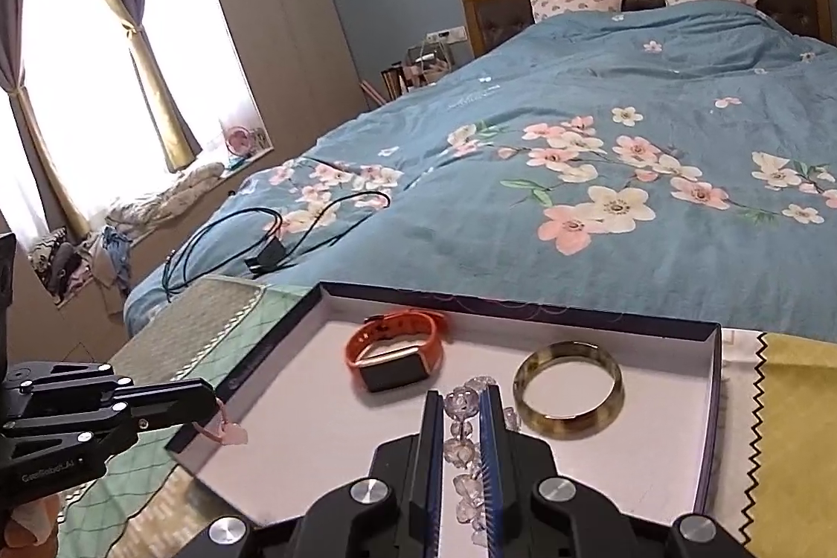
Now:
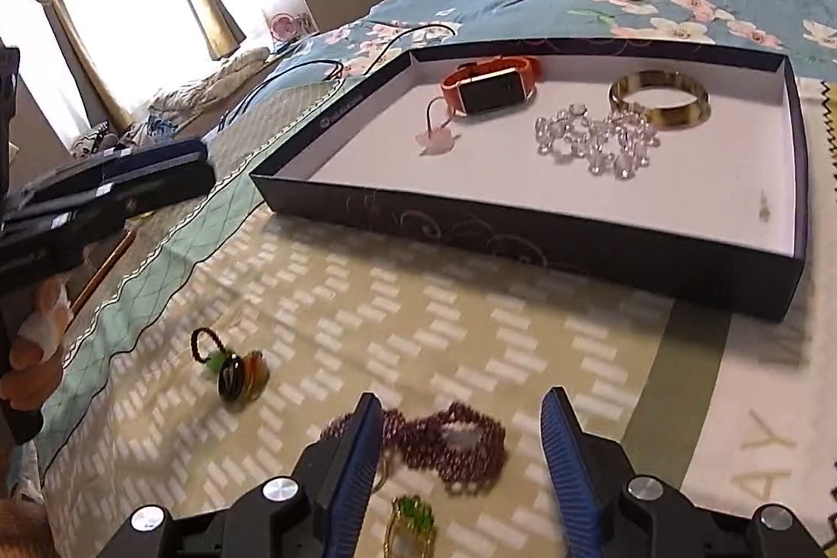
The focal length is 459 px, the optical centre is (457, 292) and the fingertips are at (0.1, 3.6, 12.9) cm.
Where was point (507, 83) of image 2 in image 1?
[407, 363]
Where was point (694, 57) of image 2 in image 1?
[613, 326]
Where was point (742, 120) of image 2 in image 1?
[657, 412]
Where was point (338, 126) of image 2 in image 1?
[248, 383]
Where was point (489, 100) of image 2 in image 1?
[391, 379]
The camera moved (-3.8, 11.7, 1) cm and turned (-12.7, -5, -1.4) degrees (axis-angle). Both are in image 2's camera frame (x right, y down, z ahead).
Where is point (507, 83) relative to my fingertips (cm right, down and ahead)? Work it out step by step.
Match in image 1: (407, 363)
Lens distortion: too large to triangulate
Depth by eye ≈ 27.7 cm
Right of the camera ≈ 3.2 cm
Down from the camera ≈ -13.7 cm
Offset = (right, down, depth) - fingertips = (3.2, -13.7, 27.7) - (0.1, 3.6, 12.9) = (3.1, -17.3, 14.8) cm
Is that point where the fingertips would close? no
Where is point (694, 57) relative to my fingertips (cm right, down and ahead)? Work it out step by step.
Match in image 1: (613, 326)
Lens distortion: too large to triangulate
Depth by eye ≈ 23.7 cm
Right of the camera ≈ 15.2 cm
Down from the camera ≈ -15.1 cm
Offset = (right, down, depth) - fingertips = (15.2, -15.1, 23.7) - (0.1, 3.6, 12.9) = (15.1, -18.7, 10.8) cm
Is that point where the fingertips would close? no
